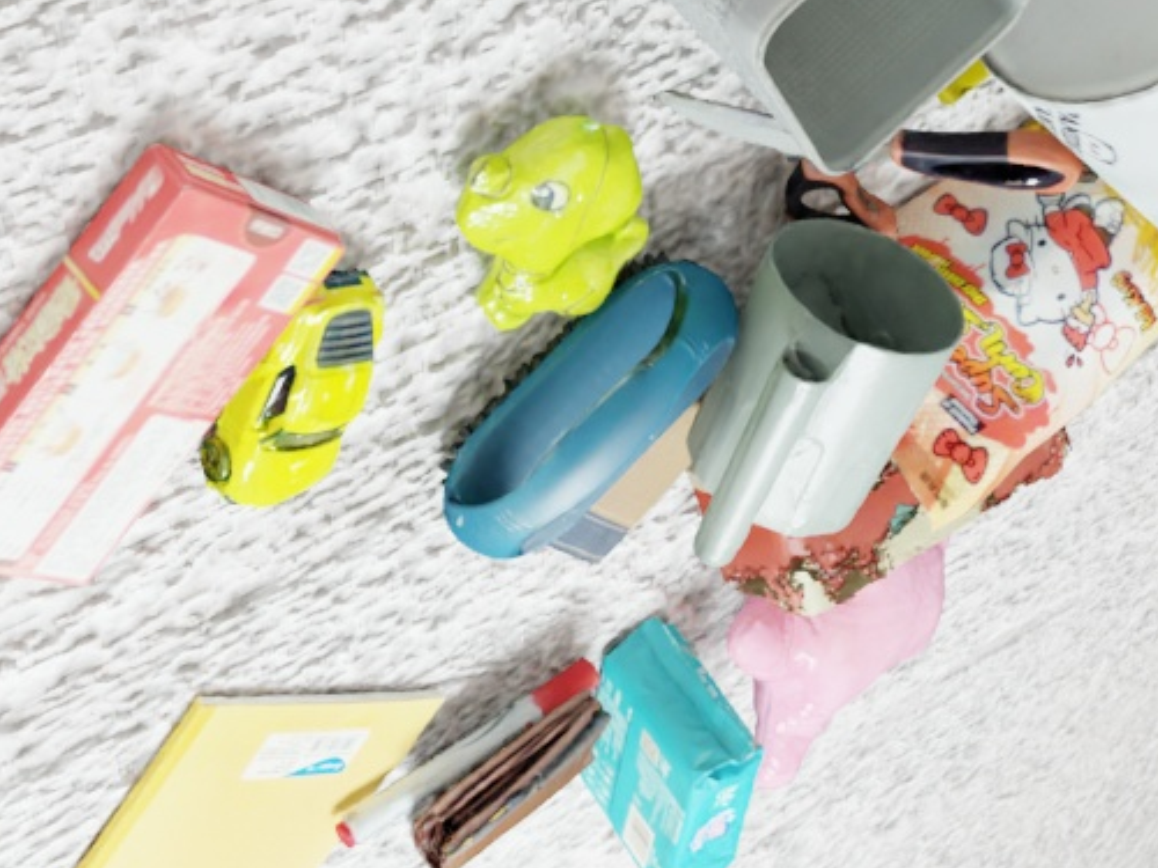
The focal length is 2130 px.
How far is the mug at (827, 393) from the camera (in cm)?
83.8
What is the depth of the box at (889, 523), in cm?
98.3
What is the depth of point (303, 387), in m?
0.722
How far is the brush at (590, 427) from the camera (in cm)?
81.6
